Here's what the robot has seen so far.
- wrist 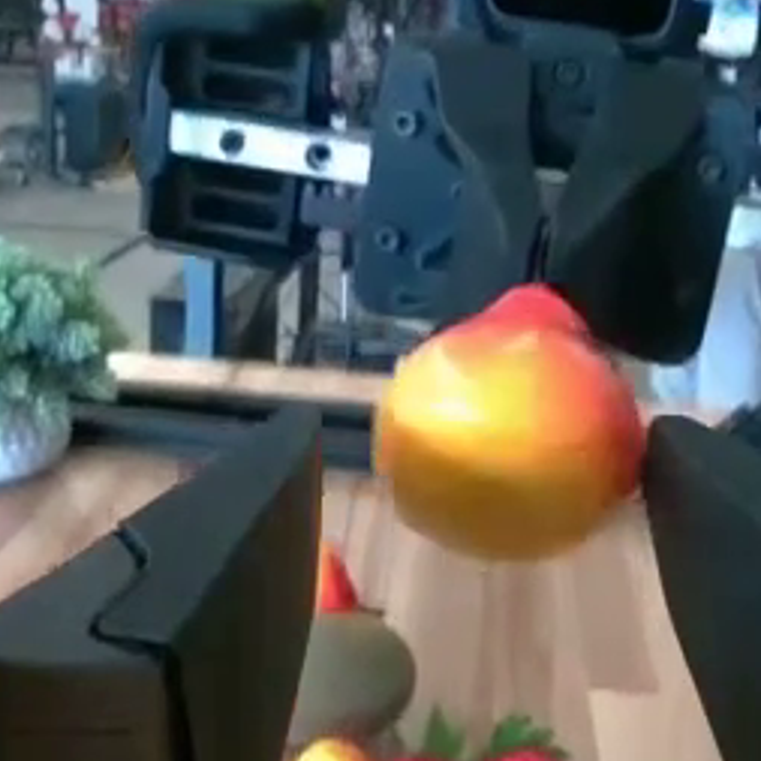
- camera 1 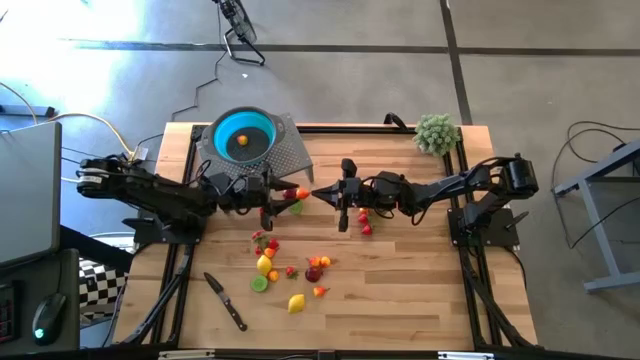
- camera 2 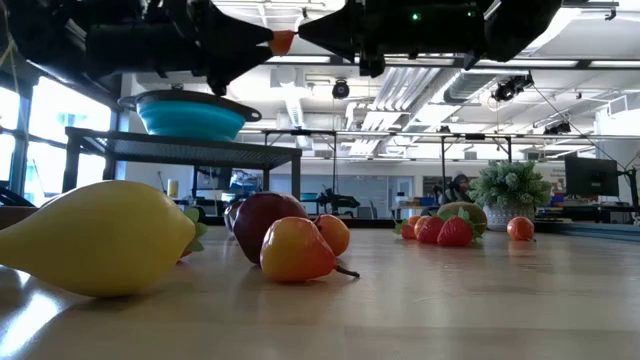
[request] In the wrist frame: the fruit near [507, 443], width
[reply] 1.2 inches.
